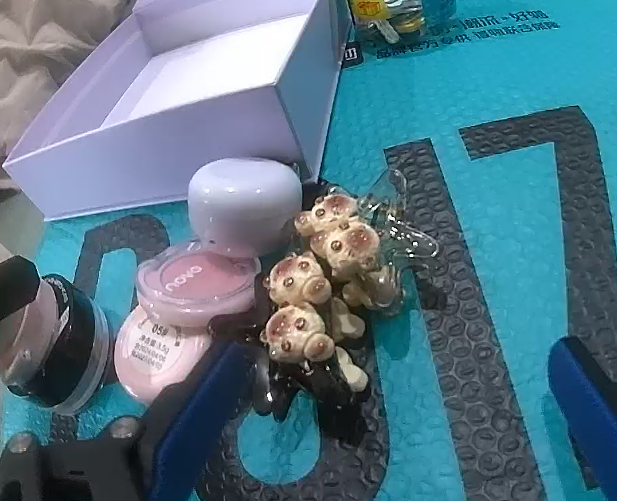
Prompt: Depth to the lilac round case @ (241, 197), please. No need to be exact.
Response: around 0.16 m

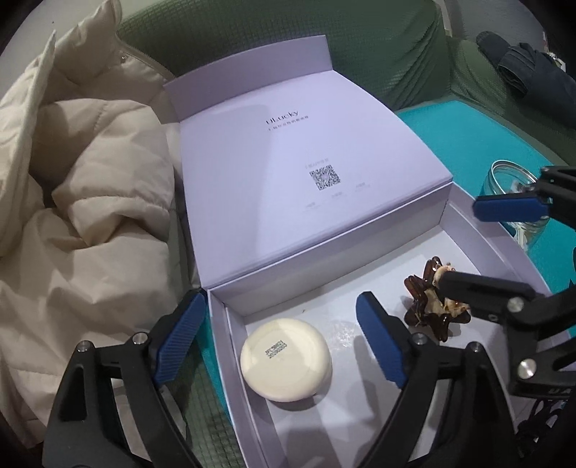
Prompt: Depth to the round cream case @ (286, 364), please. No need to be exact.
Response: around 0.10 m

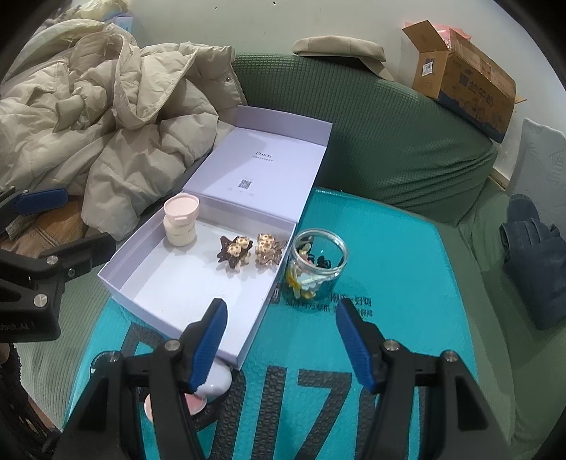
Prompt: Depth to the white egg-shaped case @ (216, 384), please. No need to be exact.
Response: around 0.18 m

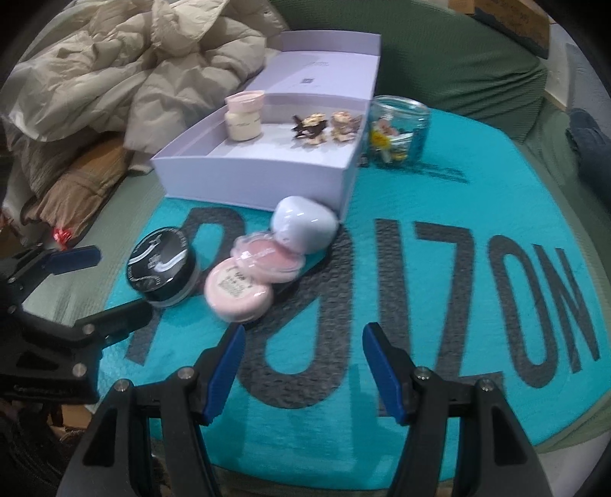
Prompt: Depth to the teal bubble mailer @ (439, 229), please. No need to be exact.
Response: around 0.21 m

